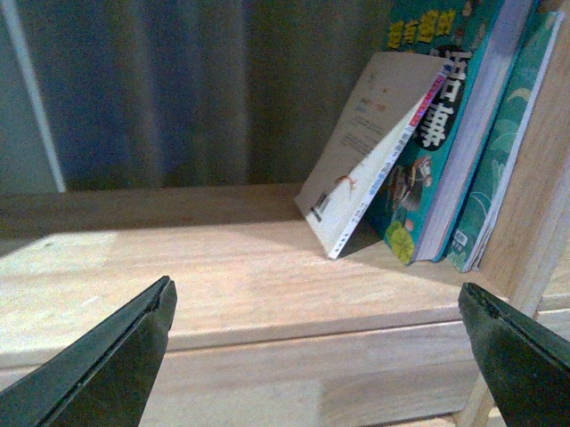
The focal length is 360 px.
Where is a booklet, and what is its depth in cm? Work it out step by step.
Pixel: (508, 141)
Edges: (490, 135), (519, 145)
Size in the image = √((519 − 490)² + (145 − 135)²) = 31 px
Real size ≈ 2.4 cm
Distance = focal length × real size / size in the image = 360 × 2.4 / 31 = 27.9 cm
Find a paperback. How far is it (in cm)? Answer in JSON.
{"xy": [356, 150], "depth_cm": 37.9}
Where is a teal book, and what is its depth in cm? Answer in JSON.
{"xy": [440, 132], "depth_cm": 31.2}
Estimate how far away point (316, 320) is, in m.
0.280
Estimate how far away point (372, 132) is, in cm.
36.4
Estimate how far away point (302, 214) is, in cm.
44.9
